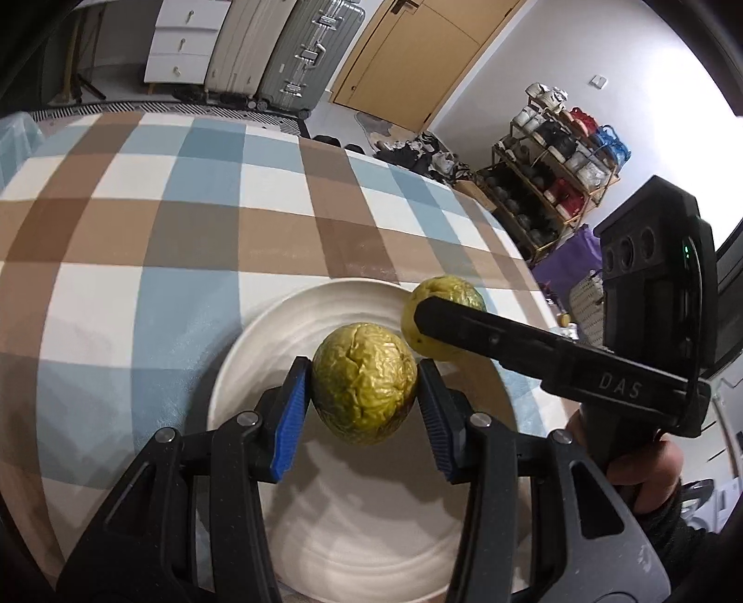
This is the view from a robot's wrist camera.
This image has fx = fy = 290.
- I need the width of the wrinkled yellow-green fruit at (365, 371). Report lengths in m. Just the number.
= 0.039
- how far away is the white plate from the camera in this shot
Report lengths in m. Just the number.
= 0.104
